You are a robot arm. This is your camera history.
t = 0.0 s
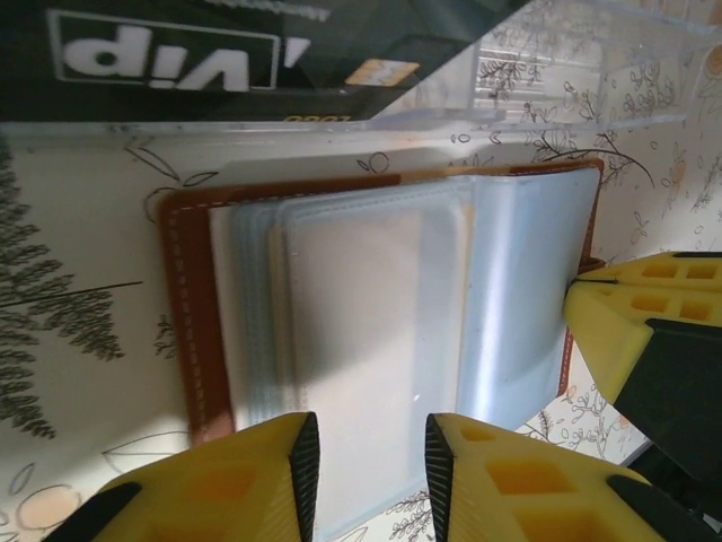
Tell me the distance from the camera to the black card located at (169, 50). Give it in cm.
5.5 centimetres
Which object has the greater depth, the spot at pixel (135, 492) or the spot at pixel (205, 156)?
the spot at pixel (205, 156)
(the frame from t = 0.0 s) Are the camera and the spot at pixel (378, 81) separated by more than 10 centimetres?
nope
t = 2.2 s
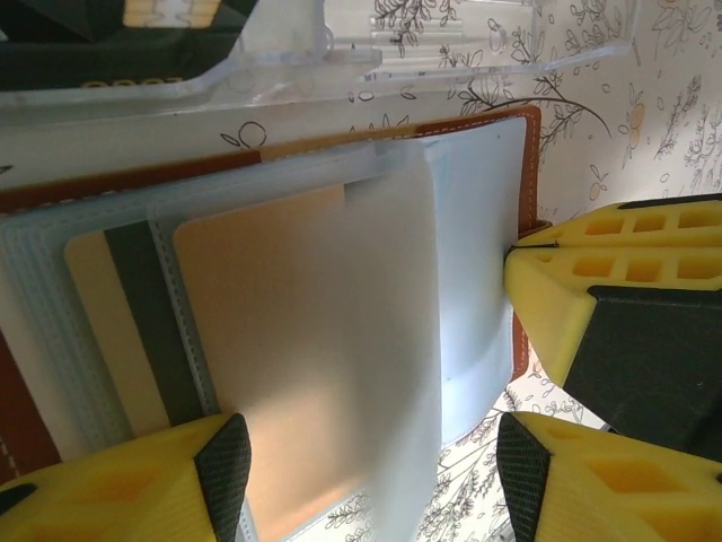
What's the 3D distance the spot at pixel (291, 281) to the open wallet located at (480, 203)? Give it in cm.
6.3 centimetres
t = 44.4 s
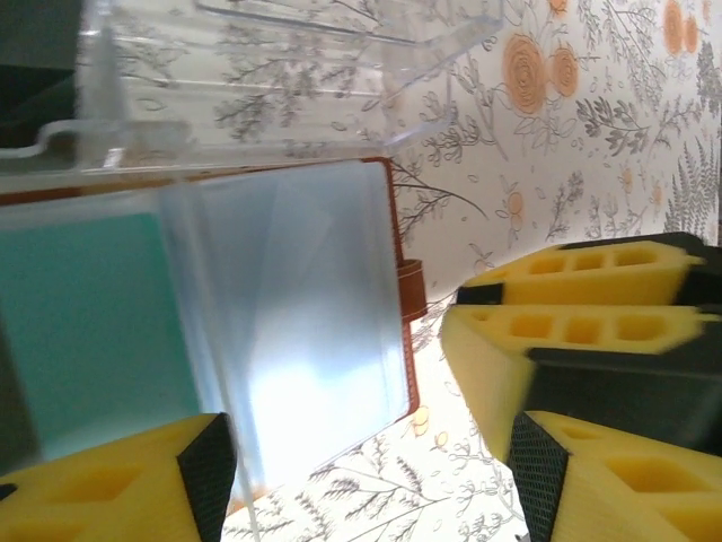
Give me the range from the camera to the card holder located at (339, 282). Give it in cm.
14.3 centimetres
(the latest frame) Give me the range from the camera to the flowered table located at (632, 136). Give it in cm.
30.7 centimetres
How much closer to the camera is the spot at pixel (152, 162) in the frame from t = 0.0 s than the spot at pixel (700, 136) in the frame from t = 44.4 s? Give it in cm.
31.2 centimetres
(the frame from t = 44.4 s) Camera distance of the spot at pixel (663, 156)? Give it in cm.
34.5 centimetres
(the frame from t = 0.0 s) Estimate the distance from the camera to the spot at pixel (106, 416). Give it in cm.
9.1 centimetres
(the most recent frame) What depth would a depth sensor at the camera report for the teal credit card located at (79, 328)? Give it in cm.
10.1 centimetres
